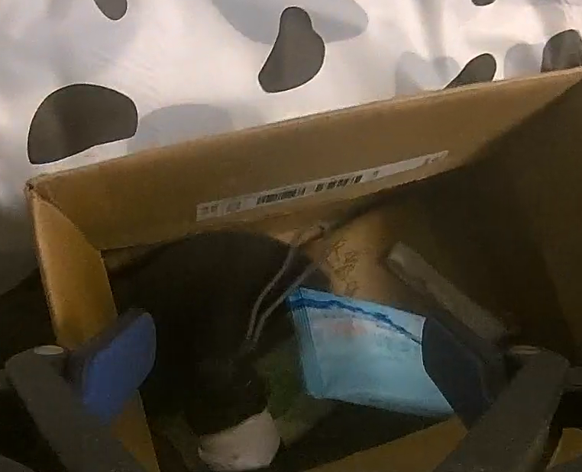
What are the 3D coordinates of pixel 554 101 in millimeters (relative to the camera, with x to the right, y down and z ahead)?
(138, -69, 268)

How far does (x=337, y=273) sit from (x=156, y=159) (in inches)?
6.90

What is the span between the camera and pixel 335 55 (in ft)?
0.882

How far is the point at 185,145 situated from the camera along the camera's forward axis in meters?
0.204

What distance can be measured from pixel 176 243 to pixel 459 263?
0.606 feet

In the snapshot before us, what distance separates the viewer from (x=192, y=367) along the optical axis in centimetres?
28.7

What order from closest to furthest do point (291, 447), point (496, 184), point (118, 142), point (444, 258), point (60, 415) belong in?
point (60, 415), point (118, 142), point (291, 447), point (496, 184), point (444, 258)

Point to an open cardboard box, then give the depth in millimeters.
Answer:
[316,155], 238 millimeters

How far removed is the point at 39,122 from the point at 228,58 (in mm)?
91

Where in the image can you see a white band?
(240, 444)

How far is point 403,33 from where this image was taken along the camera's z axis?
28.0 cm

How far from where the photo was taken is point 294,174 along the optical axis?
0.249m

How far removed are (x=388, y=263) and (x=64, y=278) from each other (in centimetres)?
21.8

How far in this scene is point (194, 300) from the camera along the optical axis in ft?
0.971

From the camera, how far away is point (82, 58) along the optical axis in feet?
0.749

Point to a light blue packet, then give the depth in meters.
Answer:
(362, 354), 0.283 meters

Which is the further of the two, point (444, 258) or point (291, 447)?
point (444, 258)

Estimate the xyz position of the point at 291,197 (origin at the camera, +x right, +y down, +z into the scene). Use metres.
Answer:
(0.000, -0.018, 0.270)

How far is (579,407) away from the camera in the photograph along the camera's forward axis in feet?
0.288

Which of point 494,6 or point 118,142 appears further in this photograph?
point 494,6
